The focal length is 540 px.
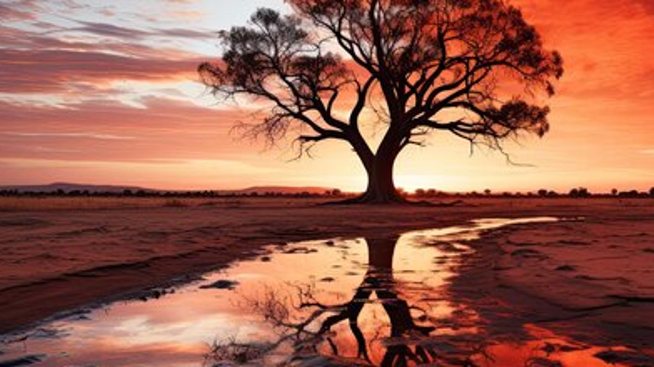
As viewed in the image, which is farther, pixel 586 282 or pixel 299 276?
pixel 299 276

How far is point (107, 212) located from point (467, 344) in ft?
58.4

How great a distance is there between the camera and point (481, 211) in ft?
76.1

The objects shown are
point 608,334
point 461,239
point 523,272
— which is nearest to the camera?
point 608,334

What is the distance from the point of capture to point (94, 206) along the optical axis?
979 inches

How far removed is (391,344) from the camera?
3440 mm

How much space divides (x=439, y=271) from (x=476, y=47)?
2094 centimetres

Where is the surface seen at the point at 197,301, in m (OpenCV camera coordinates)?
(-1.19, 1.10, 5.10)

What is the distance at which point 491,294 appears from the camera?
202 inches

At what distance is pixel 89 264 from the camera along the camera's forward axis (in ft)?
22.2

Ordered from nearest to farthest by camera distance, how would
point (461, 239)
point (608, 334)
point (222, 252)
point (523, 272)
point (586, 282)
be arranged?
point (608, 334) < point (586, 282) < point (523, 272) < point (222, 252) < point (461, 239)

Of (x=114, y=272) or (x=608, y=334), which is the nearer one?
(x=608, y=334)

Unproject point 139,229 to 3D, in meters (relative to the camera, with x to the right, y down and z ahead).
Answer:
(-3.84, 0.97, 11.51)

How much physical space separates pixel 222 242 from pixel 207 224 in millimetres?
3503

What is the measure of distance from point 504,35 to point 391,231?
619 inches

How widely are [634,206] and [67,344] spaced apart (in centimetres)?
2959

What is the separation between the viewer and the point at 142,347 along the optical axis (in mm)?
3513

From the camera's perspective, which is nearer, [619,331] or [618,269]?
[619,331]

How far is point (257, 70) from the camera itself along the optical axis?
27508 millimetres

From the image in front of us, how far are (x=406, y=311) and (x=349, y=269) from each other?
261 centimetres

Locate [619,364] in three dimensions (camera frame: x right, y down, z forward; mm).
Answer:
(1662, 1027, 2860)

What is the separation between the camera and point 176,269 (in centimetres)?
718

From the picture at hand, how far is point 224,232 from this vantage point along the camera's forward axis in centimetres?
1179
